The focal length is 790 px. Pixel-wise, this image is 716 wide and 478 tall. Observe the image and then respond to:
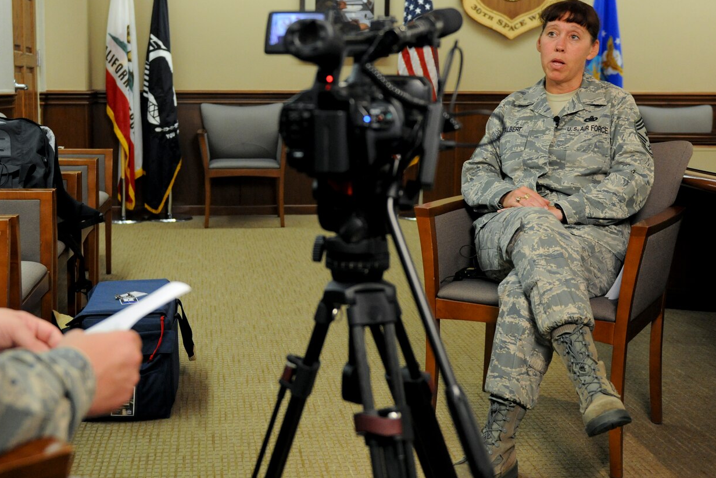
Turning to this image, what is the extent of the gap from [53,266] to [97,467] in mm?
783

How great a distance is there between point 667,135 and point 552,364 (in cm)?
117

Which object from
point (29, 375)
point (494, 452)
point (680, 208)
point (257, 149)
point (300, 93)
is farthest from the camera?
point (257, 149)

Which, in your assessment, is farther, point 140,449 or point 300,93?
point 140,449

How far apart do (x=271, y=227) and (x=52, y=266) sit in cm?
309

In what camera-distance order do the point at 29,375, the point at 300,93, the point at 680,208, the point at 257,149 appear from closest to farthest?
the point at 29,375
the point at 300,93
the point at 680,208
the point at 257,149

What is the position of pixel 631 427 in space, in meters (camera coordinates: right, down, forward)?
(0.81, 0.56, 2.50)

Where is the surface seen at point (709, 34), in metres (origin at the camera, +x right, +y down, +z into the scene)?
(2.83, -1.67, 6.61)

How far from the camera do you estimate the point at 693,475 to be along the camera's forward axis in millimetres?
2192

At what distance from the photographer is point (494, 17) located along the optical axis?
245 inches

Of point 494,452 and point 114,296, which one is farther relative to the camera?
point 114,296

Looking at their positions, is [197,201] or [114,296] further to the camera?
[197,201]

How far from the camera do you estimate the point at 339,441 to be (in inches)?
90.1

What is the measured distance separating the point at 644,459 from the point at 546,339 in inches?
19.8

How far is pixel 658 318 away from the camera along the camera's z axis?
8.08 ft

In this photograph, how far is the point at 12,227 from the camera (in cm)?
208

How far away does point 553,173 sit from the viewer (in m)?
2.50

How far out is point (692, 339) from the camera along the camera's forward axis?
3.31m

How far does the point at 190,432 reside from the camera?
231 cm

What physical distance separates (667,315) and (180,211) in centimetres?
365

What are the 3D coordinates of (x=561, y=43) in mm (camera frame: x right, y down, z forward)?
(639, -621, 2542)

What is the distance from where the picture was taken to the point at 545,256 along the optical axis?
6.91ft

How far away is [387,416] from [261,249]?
152 inches
